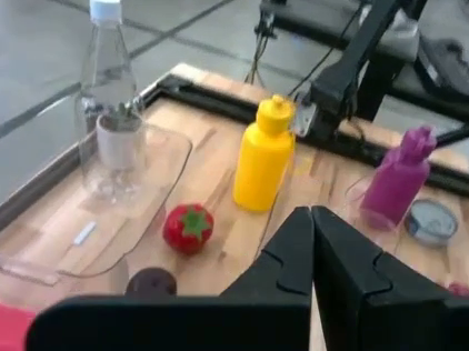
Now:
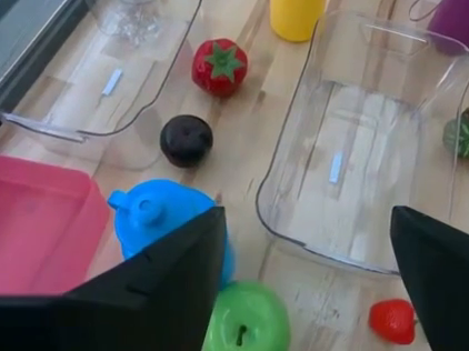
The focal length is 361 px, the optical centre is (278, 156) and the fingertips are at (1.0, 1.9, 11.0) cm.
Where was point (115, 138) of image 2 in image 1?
[86, 283]
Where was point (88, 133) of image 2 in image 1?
[67, 275]
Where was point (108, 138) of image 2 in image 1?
[80, 282]
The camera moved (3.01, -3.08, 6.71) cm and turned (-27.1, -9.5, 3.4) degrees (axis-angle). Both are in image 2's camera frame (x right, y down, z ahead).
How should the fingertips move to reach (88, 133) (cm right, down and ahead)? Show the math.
Same point in image 1: (67, 275)
Lens distortion: small
With the camera's turn undone = (67, 275) rotated by (27.1, 9.5, -3.4) degrees = (150, 107)
Shift in x = 150 - 88 = 62 px
Pixels from centre = 150 - 278 = -128 px
Depth = (focal length · move right - pixels from centre · move ahead) / shift = (361 · 3.01 - (-128) · 6.71) / 62 = (1086.61 - (-858.88)) / 62 = 1945.49 / 62 = 31.4 cm
Right of the camera = (x - centre x) · depth / focal length = (88 - 278) · 31.4 / 361 = -16.5 cm
Down from the camera = (y - centre y) · depth / focal length = (133 - 156) · 31.4 / 361 = -2.0 cm
From the fingertips = (right, down, depth) - fingertips = (-16.5, -2.0, 31.4) - (1.0, 1.9, 11.0) = (-17.5, -3.9, 20.4) cm
Between the fingers? no
